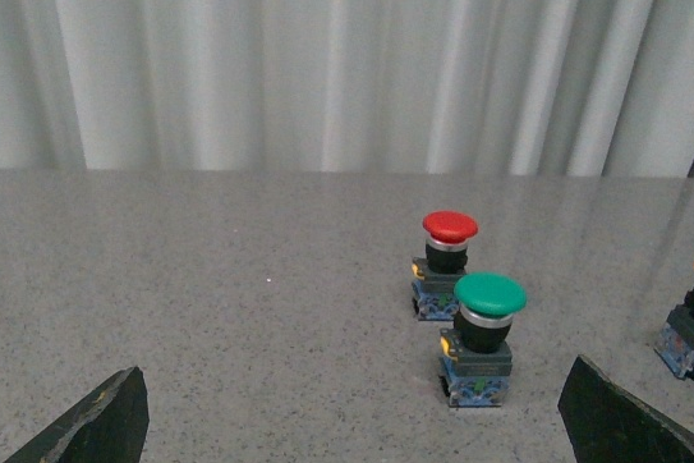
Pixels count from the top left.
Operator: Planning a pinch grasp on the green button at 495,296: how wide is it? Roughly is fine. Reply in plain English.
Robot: The width of the green button at 495,296 is 4 cm.
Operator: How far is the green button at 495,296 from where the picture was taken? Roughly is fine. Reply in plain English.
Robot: The green button at 495,296 appears at a camera distance of 28 cm.
